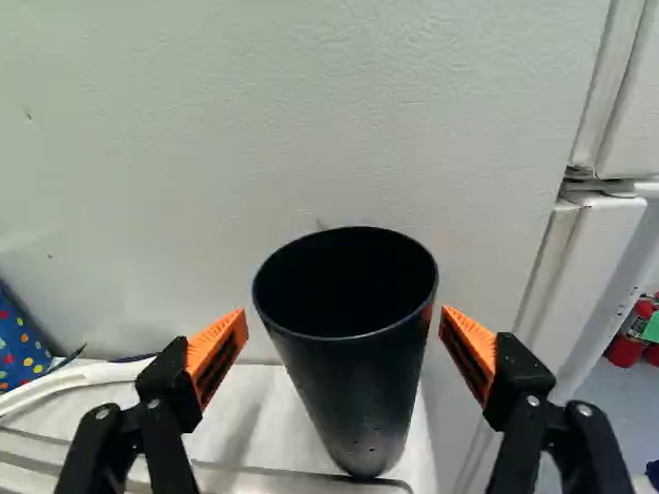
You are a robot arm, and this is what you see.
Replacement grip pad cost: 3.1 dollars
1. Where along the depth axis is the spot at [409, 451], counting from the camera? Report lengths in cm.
18.9
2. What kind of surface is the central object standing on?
It stands on a flat white surface.
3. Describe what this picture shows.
A two-fingered gripper with orange tips is positioned around a tall black container standing in front of a plain white upright panel.
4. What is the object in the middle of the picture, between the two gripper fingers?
It is a black, open-topped cup or cylindrical container.
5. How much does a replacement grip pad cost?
3.1 dollars
